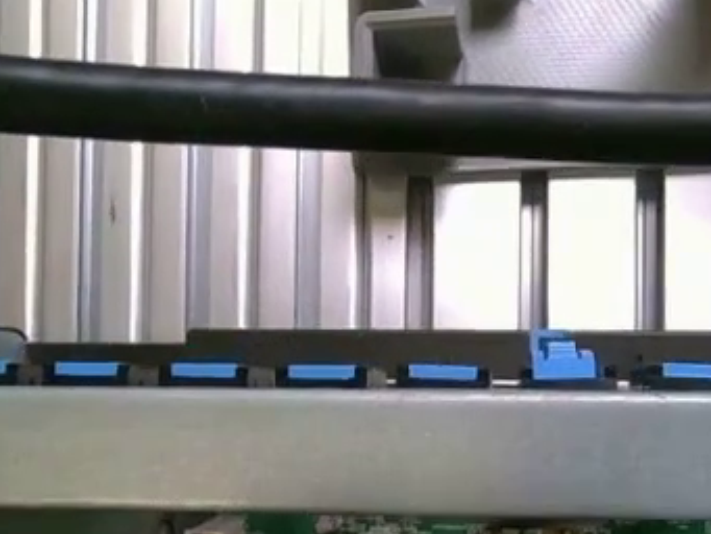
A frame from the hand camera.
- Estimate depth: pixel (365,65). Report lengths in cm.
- about 25.3 cm
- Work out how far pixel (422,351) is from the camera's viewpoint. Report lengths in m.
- about 0.267 m
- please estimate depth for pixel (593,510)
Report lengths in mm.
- about 104 mm
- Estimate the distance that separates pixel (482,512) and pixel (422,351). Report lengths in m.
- about 0.160 m
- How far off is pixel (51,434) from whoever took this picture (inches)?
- about 4.7 in
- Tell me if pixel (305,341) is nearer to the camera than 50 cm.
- yes
